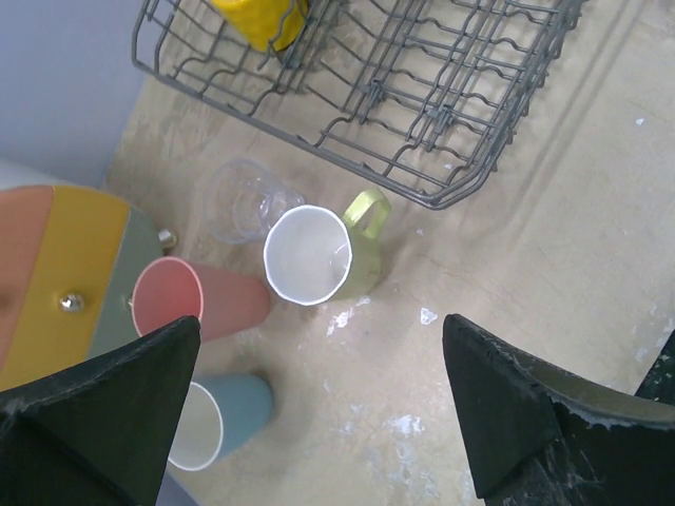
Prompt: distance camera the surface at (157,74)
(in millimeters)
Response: 480 millimeters

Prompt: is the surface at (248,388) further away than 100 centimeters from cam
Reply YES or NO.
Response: NO

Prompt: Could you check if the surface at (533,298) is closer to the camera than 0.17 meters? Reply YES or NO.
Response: NO

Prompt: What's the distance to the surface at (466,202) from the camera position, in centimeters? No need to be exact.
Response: 40 centimeters

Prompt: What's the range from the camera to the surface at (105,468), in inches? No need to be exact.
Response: 4 inches

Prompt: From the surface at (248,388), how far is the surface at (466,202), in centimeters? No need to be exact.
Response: 29 centimeters

